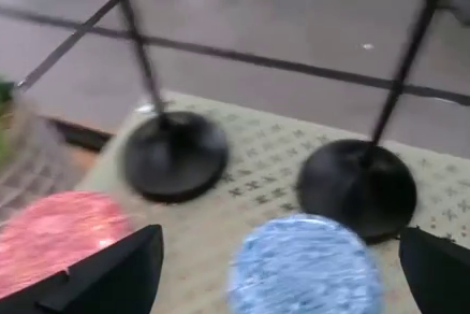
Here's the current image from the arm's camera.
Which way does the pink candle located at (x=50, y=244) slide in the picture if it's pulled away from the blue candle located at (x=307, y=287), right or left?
left
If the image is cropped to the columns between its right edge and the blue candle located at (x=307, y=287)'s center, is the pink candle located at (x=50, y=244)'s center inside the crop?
no
